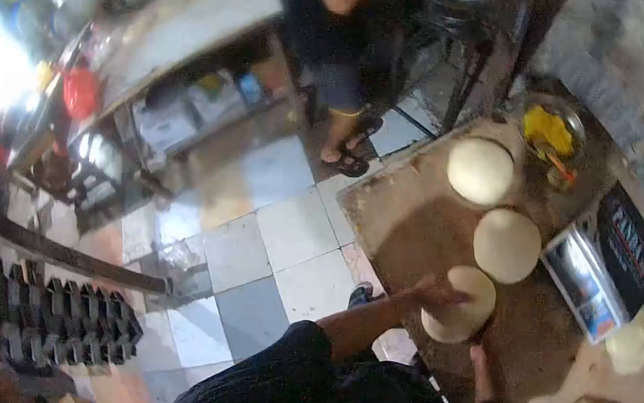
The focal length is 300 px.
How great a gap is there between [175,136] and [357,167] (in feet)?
3.649

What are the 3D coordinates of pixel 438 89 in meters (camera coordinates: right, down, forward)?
(0.695, -0.671, 1.598)

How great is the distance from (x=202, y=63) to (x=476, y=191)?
140.6 cm

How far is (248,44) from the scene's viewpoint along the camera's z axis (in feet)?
4.503

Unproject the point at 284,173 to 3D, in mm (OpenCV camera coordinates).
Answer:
(-215, -161, 1704)

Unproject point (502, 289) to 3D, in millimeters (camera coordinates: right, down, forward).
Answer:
(400, 210, 563)

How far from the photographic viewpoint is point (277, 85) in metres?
1.573

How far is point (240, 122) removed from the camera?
1.672 metres

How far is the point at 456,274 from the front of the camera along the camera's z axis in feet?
1.924

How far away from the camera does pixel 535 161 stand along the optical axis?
639mm

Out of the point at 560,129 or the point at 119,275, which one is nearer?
the point at 560,129

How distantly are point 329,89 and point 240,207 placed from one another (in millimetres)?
857

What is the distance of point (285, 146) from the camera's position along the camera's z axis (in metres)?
1.749

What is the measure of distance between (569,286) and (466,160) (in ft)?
1.419

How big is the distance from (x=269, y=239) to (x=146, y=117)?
101.6 centimetres

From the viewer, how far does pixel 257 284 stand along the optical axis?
5.121ft

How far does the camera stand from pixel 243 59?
1439 millimetres

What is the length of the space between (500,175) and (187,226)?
5.650 ft

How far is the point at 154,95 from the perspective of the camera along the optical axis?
1422mm
